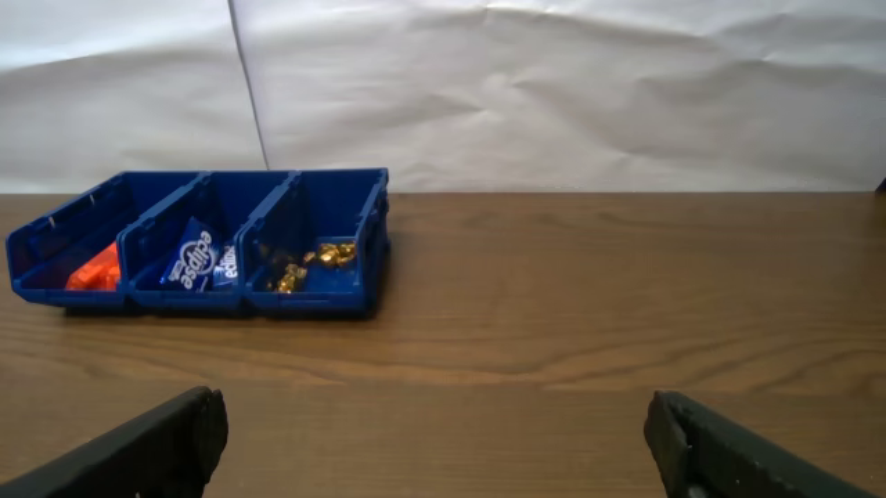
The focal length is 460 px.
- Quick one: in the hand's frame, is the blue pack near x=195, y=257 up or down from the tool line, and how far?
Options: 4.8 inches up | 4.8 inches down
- 4.8 inches down
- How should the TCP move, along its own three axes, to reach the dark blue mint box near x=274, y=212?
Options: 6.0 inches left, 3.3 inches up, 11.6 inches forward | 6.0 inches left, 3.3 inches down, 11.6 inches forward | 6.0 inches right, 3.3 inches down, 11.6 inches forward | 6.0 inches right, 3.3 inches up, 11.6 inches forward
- 6.0 inches left, 3.3 inches down, 11.6 inches forward
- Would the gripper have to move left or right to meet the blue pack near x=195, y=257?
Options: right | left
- left
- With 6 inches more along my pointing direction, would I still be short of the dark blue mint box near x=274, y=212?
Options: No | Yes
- Yes
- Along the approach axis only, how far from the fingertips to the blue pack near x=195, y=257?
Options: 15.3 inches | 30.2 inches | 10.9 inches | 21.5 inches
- 10.9 inches
